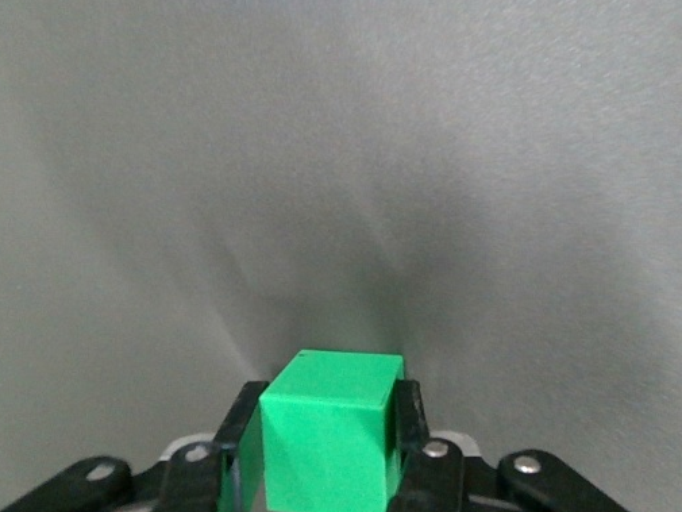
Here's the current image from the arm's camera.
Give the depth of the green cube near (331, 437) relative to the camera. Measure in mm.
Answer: 138 millimeters.
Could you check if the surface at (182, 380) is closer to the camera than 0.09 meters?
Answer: No.
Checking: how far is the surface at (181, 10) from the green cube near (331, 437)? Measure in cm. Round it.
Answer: 13 centimeters.
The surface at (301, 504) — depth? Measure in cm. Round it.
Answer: 14 centimeters.
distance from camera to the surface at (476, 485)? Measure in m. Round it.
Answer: 0.11 meters.
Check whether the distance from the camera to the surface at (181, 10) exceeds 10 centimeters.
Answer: Yes.
